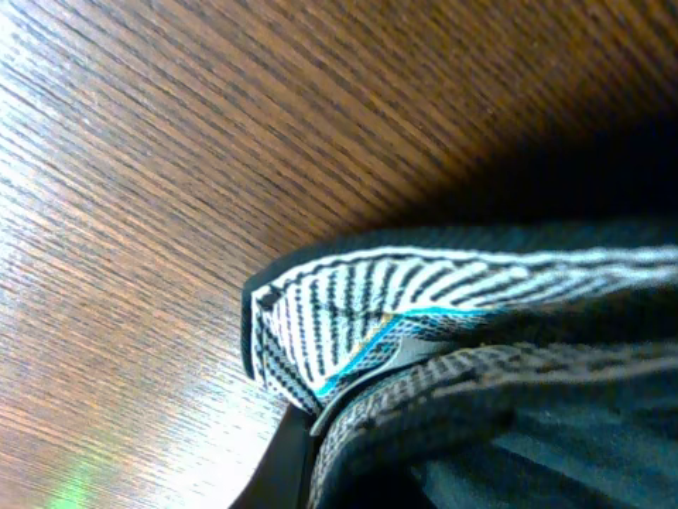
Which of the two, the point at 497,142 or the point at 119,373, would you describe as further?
the point at 119,373

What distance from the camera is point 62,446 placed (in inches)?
4.56

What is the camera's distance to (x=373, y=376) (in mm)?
83

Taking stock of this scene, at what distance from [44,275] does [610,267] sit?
9.5cm

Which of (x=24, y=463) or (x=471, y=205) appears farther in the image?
(x=24, y=463)

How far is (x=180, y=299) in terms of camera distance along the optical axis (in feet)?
0.283

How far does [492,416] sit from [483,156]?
38mm

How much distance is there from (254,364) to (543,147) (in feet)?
0.211

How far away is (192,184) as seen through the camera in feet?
0.239

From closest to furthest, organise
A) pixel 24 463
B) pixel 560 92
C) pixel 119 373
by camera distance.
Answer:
pixel 560 92
pixel 119 373
pixel 24 463

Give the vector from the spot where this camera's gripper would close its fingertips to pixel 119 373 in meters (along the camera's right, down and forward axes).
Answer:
(-0.047, -0.008, 0.004)

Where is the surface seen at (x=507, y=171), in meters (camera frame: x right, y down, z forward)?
(0.025, -0.012, 0.069)

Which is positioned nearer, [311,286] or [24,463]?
[311,286]

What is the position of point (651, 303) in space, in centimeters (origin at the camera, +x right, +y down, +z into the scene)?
(4.5, 0.7, 6.5)

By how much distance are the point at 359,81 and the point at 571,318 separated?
0.047 m

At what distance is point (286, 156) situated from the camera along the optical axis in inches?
2.74

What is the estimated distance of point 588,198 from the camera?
69 mm

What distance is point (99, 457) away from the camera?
118 mm

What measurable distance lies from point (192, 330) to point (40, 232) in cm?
3.2

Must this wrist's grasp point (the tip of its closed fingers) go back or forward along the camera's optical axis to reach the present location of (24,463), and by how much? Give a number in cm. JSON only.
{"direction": "forward", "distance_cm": 2.6}

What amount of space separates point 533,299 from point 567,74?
0.032 m

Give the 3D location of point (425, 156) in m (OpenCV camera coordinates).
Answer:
(0.013, -0.015, 0.068)

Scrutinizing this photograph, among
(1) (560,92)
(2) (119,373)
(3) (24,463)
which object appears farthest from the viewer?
(3) (24,463)

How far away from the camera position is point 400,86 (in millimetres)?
63

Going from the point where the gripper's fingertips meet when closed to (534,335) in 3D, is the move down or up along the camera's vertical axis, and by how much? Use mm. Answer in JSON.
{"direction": "up", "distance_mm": 21}

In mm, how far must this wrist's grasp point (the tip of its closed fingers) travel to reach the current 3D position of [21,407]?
75

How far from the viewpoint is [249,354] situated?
3.56 inches
